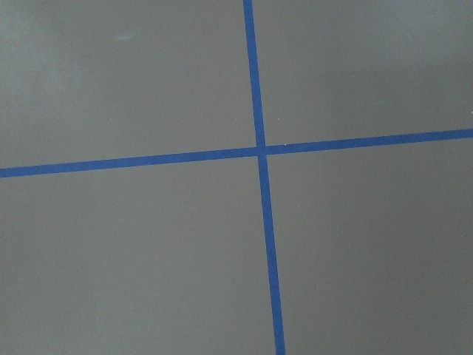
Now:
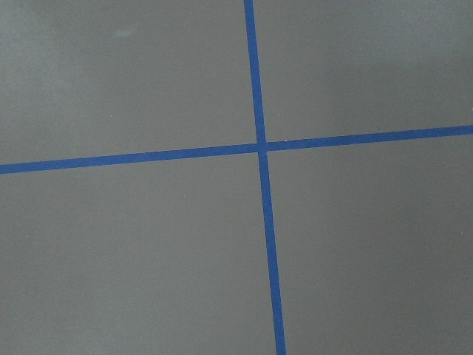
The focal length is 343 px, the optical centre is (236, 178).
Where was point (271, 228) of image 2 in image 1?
[271, 231]
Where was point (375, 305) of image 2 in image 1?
[374, 309]
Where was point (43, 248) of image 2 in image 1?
[43, 251]
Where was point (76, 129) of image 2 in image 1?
[76, 133]
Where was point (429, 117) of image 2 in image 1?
[428, 121]
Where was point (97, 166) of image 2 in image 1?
[97, 169]
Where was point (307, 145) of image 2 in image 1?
[307, 148]
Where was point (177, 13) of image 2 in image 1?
[176, 17]
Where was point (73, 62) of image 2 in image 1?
[73, 66]
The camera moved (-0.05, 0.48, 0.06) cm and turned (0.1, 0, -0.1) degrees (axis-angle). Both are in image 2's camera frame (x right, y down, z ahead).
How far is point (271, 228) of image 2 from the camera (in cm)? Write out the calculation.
In image 1: (271, 231)
Lens distortion: small
With the camera's turn undone = (271, 231) rotated by (-0.1, 0, 0.1) degrees = (271, 232)
Disparity in y = 232 - 228 = 4 px, too small to triangulate
Estimated depth: about 37.2 cm
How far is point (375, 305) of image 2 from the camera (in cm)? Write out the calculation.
In image 1: (374, 309)
Lens distortion: small
With the camera's turn undone = (374, 309) rotated by (-0.1, 0, 0.1) degrees = (374, 310)
Disparity in y = 310 - 305 = 5 px, too small to triangulate
Estimated depth: about 36.8 cm
